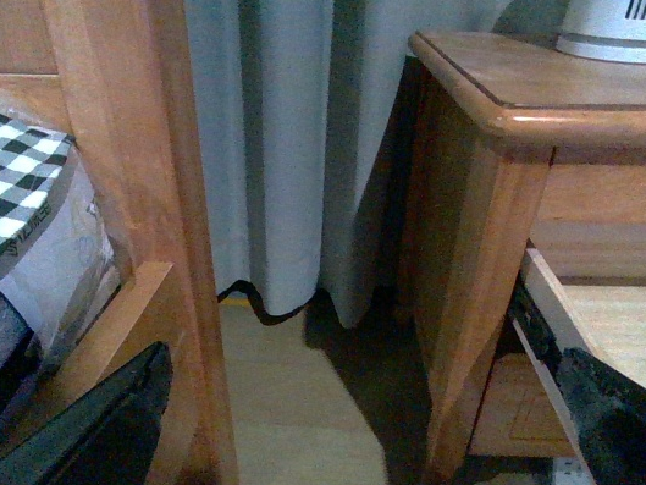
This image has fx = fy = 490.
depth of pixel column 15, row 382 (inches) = 8.8
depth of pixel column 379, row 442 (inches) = 26.7
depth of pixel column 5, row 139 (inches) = 10.5
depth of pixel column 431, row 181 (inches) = 23.4
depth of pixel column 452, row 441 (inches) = 20.3
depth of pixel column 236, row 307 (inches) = 37.4
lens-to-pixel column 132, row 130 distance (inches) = 11.2
